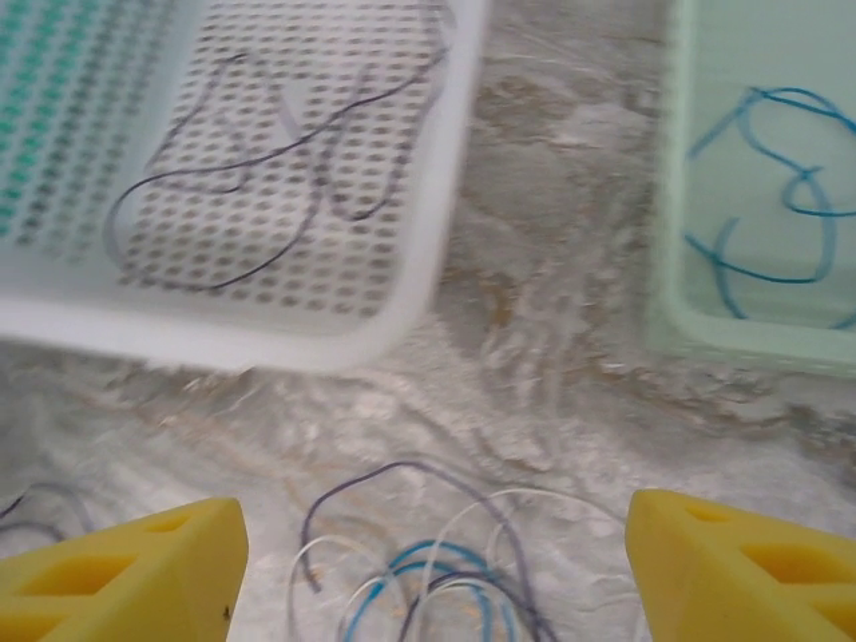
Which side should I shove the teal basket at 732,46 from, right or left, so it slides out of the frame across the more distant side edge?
Right
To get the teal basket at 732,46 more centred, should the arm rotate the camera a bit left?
No
